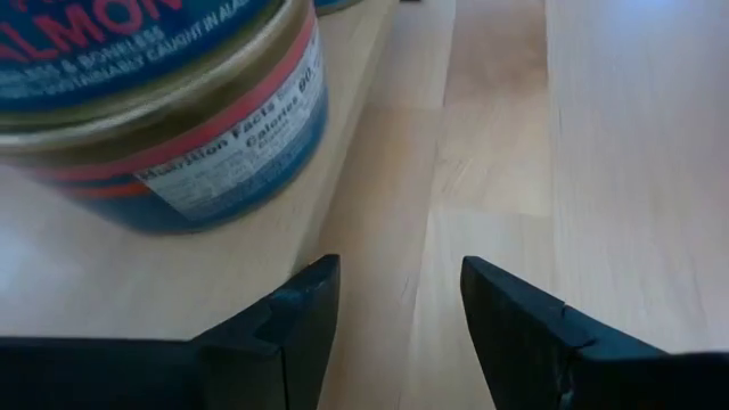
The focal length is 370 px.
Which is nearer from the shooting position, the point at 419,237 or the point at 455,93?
the point at 419,237

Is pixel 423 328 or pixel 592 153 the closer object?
pixel 423 328

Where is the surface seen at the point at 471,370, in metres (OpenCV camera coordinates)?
(0.031, 0.048, 0.109)

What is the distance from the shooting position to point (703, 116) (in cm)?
15.0

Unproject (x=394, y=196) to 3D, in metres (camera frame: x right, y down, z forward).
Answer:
(0.010, -0.005, 0.139)

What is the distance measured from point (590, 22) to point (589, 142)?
0.081 metres

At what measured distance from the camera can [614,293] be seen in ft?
0.382

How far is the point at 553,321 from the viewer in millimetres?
67

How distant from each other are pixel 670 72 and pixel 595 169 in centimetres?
7.1

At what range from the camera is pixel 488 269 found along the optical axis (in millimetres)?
94

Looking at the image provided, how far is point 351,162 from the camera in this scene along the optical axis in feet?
0.487

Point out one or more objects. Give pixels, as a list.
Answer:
- blue-labelled salmon tin [172,108]

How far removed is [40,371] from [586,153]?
0.162 m

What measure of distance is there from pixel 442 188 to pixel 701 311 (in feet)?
0.290

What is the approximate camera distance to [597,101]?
15.9 cm

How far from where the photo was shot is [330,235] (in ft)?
0.437

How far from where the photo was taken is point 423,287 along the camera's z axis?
0.399 feet

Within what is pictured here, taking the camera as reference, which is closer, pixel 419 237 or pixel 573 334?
pixel 573 334
